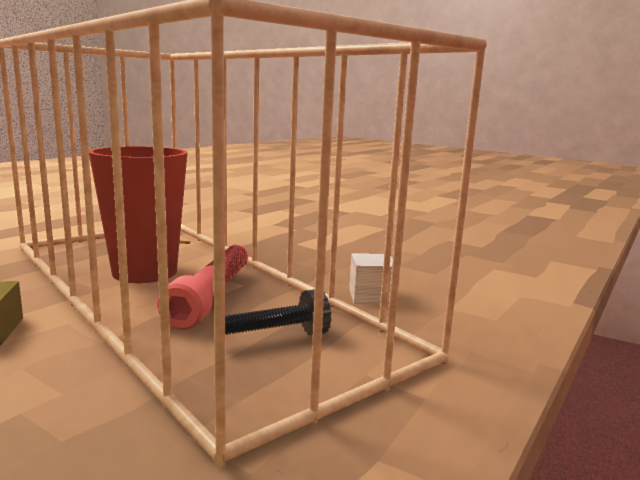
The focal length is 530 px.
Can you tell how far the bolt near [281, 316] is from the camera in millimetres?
325
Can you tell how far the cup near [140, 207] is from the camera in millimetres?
391
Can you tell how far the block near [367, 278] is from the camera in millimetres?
387
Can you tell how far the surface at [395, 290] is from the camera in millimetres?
264
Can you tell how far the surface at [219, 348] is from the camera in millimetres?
203
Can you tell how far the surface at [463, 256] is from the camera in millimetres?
521
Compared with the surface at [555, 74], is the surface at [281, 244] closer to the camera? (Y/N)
Y
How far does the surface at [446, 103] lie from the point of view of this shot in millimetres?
2468
